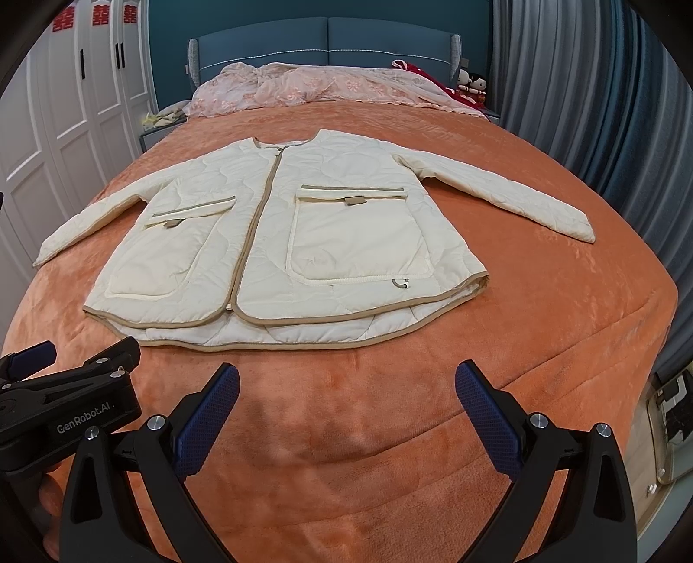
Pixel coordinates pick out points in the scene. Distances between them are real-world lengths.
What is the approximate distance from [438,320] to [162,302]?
27.9 centimetres

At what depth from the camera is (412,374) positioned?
0.213m

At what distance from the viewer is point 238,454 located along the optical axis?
16.4 centimetres

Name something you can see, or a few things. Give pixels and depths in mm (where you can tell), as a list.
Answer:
- small nightstand (160, 130): 1253 mm
- orange bedspread (542, 347): 222 mm
- cream quilted jacket (277, 247): 287 mm
- pink lace cover (321, 87)
- blue headboard (325, 43)

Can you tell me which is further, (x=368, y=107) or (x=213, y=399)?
(x=368, y=107)

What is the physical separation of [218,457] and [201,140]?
0.964 meters

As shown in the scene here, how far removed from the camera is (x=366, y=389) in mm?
205

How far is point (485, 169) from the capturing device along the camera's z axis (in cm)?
54.5

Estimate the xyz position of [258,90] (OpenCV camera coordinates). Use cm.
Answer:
(-46.7, -105.5, 105.7)

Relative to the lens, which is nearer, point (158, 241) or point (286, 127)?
point (158, 241)

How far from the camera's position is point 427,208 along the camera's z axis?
13.34 inches

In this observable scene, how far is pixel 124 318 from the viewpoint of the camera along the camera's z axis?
0.709 feet

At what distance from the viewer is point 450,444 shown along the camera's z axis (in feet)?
0.561

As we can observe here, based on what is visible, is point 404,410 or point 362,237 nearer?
point 404,410

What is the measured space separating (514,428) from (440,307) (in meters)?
0.189

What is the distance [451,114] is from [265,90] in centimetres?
98.2

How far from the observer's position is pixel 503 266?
30.4 centimetres

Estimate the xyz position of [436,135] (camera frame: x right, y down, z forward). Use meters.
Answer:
(0.289, -0.509, 0.734)
